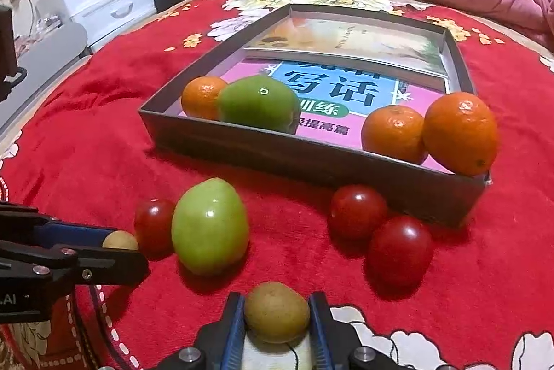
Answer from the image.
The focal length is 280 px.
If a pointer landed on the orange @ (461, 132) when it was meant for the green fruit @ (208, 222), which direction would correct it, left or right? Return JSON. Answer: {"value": "left"}
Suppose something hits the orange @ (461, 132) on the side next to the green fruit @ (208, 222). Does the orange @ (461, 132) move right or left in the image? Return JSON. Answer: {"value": "right"}
